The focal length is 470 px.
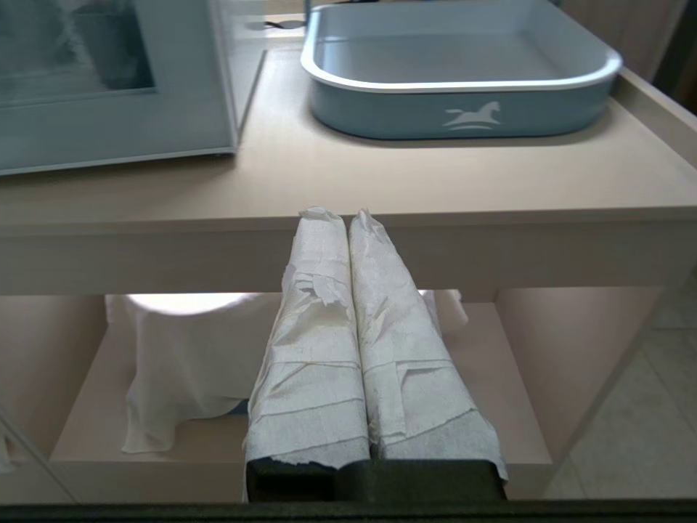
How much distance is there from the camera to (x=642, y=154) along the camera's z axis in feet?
1.607

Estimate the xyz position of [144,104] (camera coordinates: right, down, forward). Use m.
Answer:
(-0.194, -0.148, 0.430)

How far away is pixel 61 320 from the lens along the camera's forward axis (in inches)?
30.64

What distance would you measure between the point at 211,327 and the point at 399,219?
377mm

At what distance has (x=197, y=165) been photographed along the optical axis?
0.471m

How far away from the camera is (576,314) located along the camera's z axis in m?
0.694

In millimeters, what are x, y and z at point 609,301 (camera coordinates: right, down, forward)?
(322, 49, 617)

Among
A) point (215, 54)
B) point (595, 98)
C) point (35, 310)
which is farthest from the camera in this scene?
point (35, 310)

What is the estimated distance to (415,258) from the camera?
0.445 meters

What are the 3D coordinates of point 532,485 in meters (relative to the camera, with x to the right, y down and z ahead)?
(0.307, 0.376, 0.821)

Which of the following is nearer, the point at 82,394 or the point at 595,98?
the point at 595,98

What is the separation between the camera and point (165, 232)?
1.356ft

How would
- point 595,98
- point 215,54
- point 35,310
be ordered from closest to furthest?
point 215,54 → point 595,98 → point 35,310

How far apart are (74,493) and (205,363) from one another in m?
0.399

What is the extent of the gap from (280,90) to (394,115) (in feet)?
0.627

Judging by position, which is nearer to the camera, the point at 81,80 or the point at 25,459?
the point at 81,80

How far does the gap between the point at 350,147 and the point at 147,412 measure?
549 mm

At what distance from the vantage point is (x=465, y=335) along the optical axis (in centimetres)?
94.5

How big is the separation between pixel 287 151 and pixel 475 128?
0.644ft

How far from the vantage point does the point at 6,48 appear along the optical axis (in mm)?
391

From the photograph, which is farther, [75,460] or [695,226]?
[75,460]

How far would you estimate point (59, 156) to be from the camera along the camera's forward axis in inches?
18.02

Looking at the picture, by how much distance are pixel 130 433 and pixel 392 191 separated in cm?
63.1
